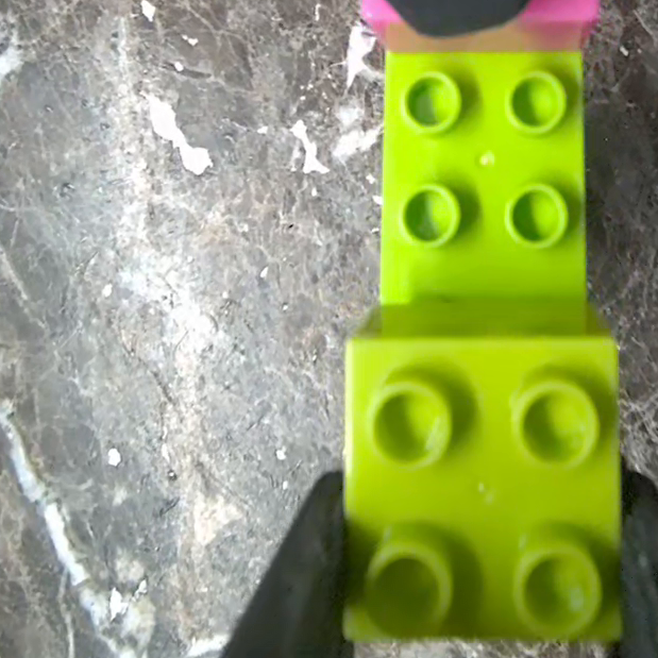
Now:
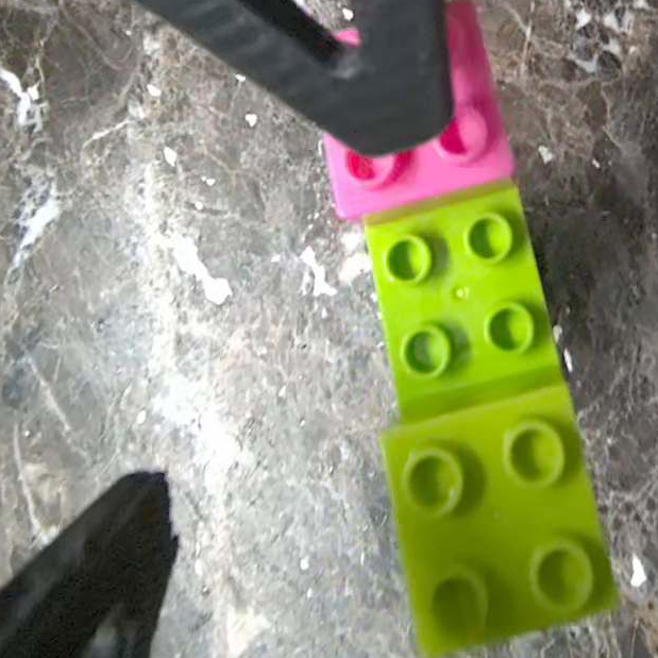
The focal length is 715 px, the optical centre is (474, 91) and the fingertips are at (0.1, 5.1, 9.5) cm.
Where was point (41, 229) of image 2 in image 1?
[0, 80]
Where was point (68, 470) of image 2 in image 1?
[24, 341]
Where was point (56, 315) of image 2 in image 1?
[15, 174]
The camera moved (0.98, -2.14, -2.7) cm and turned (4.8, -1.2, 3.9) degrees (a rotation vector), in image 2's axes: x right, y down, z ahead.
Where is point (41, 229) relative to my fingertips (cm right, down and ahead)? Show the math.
Match in image 1: (0, 80)
Lens distortion: small, but non-square pixels can throw off triangulation
Depth ≈ 27.4 cm
Right of the camera ≈ -16.6 cm
Down from the camera ≈ 4.9 cm
From the fingertips = (right, down, depth) - fingertips = (-16.6, 4.9, 27.4) - (0.1, 5.1, 9.5) = (-16.7, -0.2, 17.9) cm
Between the fingers? no
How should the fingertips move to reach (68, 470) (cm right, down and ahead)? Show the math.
Match in image 1: (24, 341)
Lens distortion: small, but non-square pixels can throw off triangulation
Depth ≈ 25.5 cm
Right of the camera ≈ -14.5 cm
Down from the camera ≈ 12.6 cm
From the fingertips = (right, down, depth) - fingertips = (-14.5, 12.6, 25.5) - (0.1, 5.1, 9.5) = (-14.6, 7.5, 16.0) cm
Between the fingers? no
